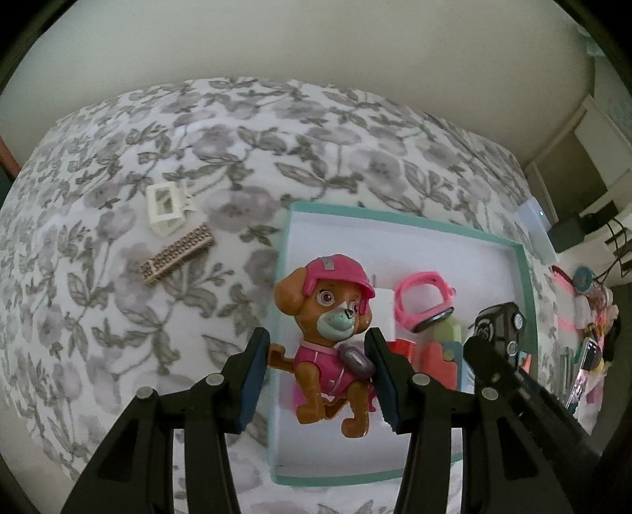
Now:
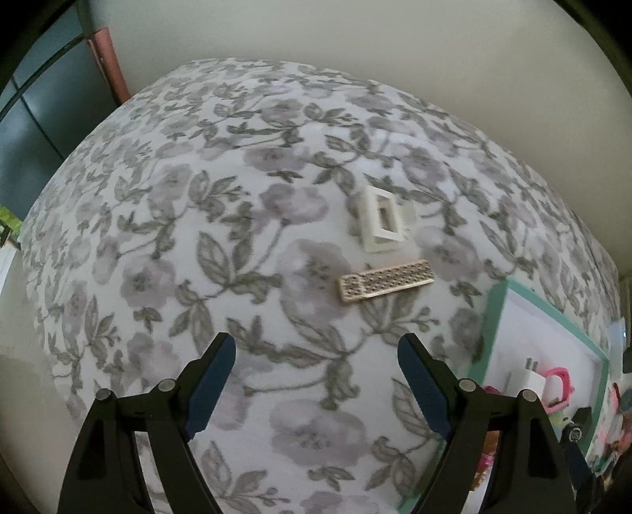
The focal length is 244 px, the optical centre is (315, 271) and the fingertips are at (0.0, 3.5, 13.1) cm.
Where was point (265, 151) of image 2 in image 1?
[95, 190]
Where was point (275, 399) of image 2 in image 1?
[131, 377]
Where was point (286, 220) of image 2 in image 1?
[111, 239]
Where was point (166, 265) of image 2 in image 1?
[56, 307]
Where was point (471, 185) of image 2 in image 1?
[262, 134]
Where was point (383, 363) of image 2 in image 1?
[191, 324]
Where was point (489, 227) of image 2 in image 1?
[288, 164]
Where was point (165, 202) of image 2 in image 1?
[47, 261]
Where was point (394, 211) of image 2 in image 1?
[172, 195]
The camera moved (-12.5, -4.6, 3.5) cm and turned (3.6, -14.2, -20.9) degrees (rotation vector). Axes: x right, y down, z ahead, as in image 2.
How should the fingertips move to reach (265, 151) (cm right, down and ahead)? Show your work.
In image 1: (95, 190)
Lens distortion: too large to triangulate
Depth by eye ≈ 24.9 cm
Right of the camera ≈ -5.7 cm
Down from the camera ≈ -13.7 cm
Offset = (right, down, depth) - fingertips = (-5.7, -13.7, 24.9) - (0.0, 3.5, 13.1) = (-5.7, -17.2, 11.8) cm
Between the fingers? no
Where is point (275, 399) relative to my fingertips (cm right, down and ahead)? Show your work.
In image 1: (131, 377)
Lens distortion: too large to triangulate
Depth by eye ≈ 16.4 cm
Right of the camera ≈ -3.0 cm
Down from the camera ≈ 9.7 cm
Offset = (right, down, depth) - fingertips = (-3.0, 9.7, 16.4) - (0.0, 3.5, 13.1) = (-3.0, 6.2, 3.3) cm
Between the fingers? no
